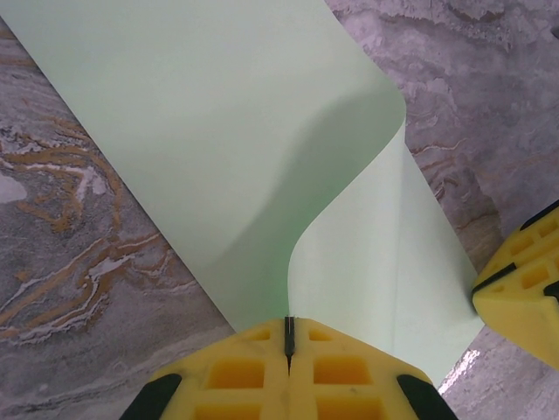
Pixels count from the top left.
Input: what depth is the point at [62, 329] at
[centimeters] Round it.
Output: 9 cm
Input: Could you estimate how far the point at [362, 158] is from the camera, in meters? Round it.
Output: 0.12 m
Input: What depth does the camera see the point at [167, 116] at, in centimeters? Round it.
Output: 10 cm
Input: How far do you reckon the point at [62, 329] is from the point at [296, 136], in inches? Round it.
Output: 3 in
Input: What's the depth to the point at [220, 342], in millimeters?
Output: 74 mm
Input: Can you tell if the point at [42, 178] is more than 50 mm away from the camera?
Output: yes
